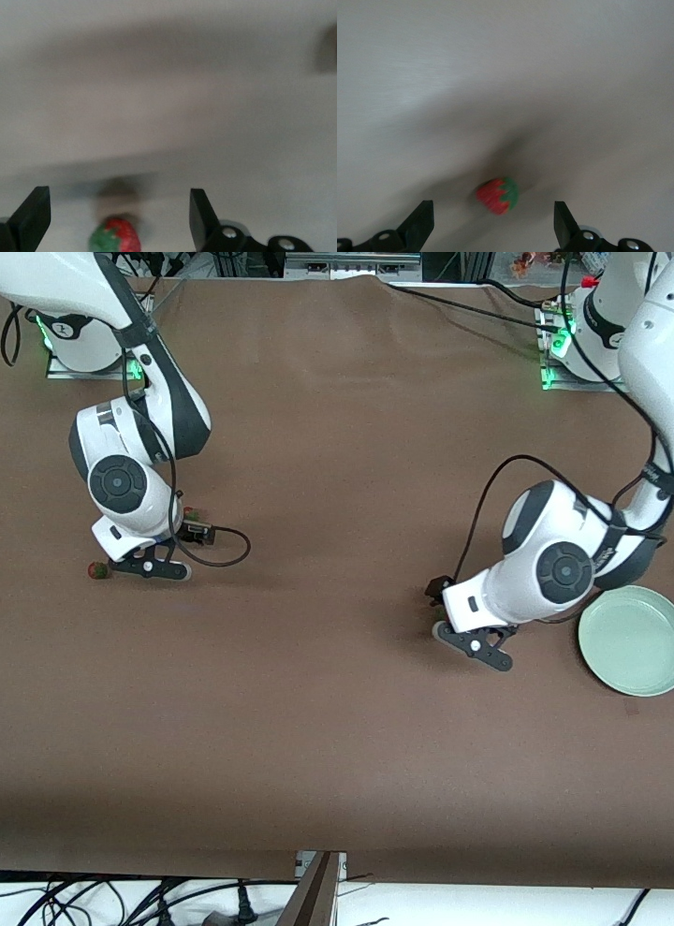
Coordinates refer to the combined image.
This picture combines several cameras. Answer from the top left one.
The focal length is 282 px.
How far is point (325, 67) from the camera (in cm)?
16.2
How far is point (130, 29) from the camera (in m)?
0.15
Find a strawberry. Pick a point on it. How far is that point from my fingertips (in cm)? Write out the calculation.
Where the fingertips would meet: pixel (121, 197), depth: about 16.4 cm
Strawberry: pixel (115, 243), depth: about 16.7 cm
Ahead = object depth - fingertip depth = 16.7 - 16.4 = 0.3 cm
Right of the fingertips: about -0.4 cm
Down from the fingertips: about 2.9 cm
Straight-line distance = sqrt(ahead^2 + right^2 + down^2) = sqrt(0.3^2 + (-0.4)^2 + 2.9^2) = 2.9 cm
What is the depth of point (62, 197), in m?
0.18
